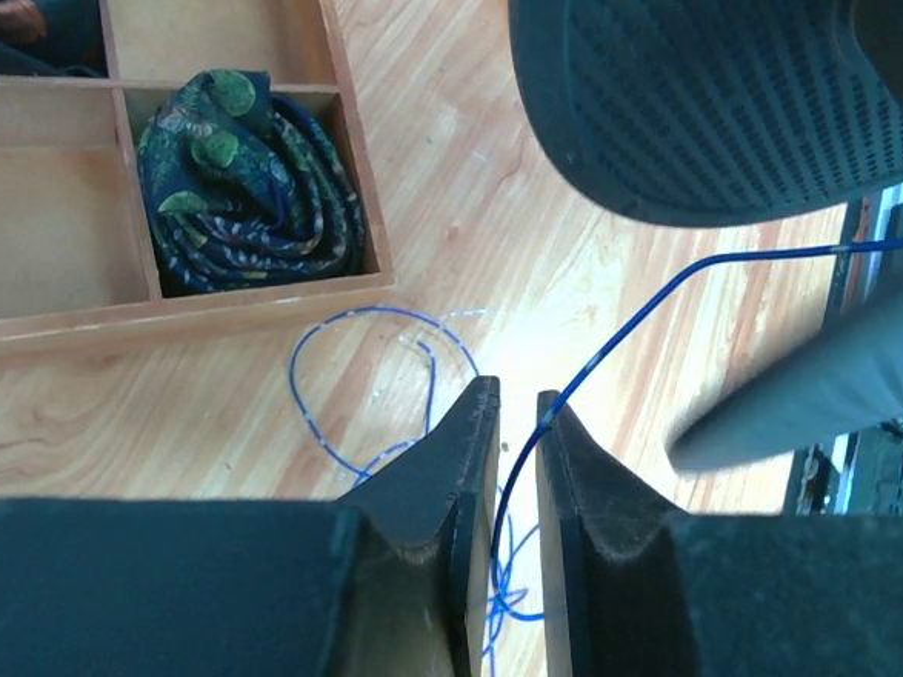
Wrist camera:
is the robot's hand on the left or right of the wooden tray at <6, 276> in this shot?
Right.
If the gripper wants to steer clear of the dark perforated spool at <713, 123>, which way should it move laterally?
Left.
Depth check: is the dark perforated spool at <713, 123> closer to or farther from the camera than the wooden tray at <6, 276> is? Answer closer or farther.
Closer.
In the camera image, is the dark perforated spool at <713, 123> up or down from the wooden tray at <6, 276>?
Up.
